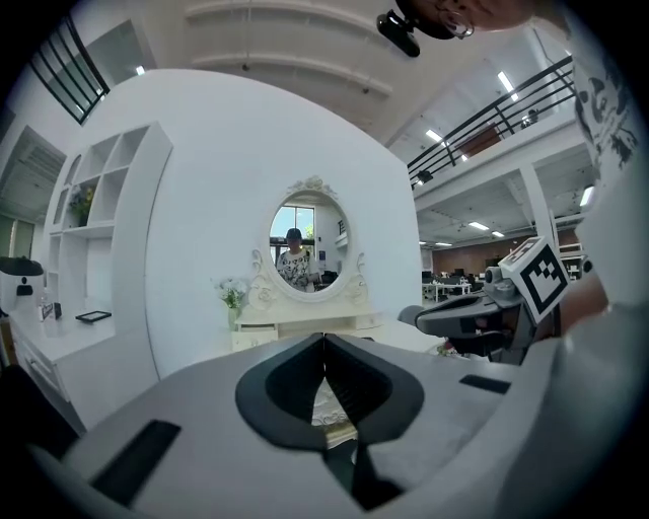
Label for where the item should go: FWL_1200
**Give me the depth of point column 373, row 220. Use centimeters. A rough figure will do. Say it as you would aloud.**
One hundred centimetres

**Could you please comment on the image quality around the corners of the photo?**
Dark corners with fisheye distortion

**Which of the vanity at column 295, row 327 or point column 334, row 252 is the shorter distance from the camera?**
The vanity at column 295, row 327

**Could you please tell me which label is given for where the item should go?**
The item should go to the place labelled FWL_1200.

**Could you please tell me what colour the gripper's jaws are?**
The gripper's jaws are black.

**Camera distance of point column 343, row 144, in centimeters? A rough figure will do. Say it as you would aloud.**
One hundred one centimetres

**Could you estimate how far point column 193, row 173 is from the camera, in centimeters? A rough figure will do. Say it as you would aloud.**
Sixty-eight centimetres

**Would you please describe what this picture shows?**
A wide-angle view past a gripper shows a white dressing table with a mirror against a pale wall, shelves to the left, and an open office area with an upper railing to the right.

